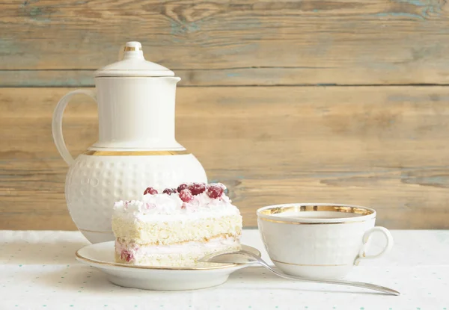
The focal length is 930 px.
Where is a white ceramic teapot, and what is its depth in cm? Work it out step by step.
Pixel: (125, 142)
Opposite edges: (92, 242), (152, 63)
Apparent size = √((152 - 92)² + (242 - 63)²) = 189 px
Actual size ≈ 17.0 cm
Depth = focal length × actual size / apparent size = 930 × 17.0 / 189 = 83.7 cm
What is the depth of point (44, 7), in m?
1.061
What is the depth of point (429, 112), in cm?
108.4
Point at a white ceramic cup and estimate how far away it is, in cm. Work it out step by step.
Pixel: (318, 237)
Opposite edges: (261, 236), (391, 240)
Apparent size = √((391 - 261)² + (240 - 236)²) = 130 px
Actual size ≈ 10.1 cm
Depth = focal length × actual size / apparent size = 930 × 10.1 / 130 = 72.3 cm
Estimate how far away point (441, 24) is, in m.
1.076
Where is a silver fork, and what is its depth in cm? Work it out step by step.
Pixel: (258, 260)
Opposite edges: (198, 260), (399, 294)
Apparent size = √((399 - 198)² + (294 - 260)²) = 204 px
Actual size ≈ 16.1 cm
Depth = focal length × actual size / apparent size = 930 × 16.1 / 204 = 73.4 cm
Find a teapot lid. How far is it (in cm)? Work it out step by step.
Pixel: (134, 65)
Opposite edges: (96, 70), (173, 72)
Apparent size = √((173 - 96)² + (72 - 70)²) = 77 px
Actual size ≈ 7.0 cm
Depth = focal length × actual size / apparent size = 930 × 7.0 / 77 = 84.5 cm
